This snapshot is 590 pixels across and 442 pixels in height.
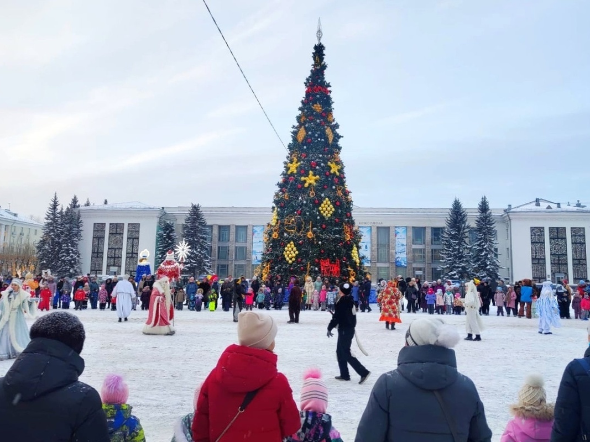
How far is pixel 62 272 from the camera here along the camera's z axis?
55209 millimetres

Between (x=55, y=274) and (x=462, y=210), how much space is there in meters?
45.3

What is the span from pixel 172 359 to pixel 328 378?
3.11 m

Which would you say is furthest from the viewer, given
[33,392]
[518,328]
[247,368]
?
[518,328]

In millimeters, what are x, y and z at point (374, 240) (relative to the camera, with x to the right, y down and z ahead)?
(10433, 2580, 67164)

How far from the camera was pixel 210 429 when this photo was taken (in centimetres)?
255

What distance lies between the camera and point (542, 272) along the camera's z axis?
62.3 meters

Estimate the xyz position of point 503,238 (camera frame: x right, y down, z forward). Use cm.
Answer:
(2692, 233, 6659)

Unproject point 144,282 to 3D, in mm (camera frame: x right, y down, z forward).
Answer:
(-7489, 3043, 25191)

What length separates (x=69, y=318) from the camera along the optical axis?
2270 mm

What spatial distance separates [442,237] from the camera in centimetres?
5933

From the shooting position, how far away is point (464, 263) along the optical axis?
5356cm

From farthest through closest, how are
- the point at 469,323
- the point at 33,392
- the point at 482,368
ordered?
the point at 469,323
the point at 482,368
the point at 33,392

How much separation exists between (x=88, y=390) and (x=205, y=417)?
2.41 feet

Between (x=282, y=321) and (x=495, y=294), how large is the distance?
11979mm

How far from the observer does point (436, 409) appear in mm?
2442

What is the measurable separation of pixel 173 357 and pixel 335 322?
3511 mm

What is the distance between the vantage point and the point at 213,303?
2445 centimetres

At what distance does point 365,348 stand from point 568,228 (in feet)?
199

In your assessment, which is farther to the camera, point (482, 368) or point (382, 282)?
point (382, 282)

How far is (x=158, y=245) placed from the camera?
6588cm

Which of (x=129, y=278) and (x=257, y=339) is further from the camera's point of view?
(x=129, y=278)
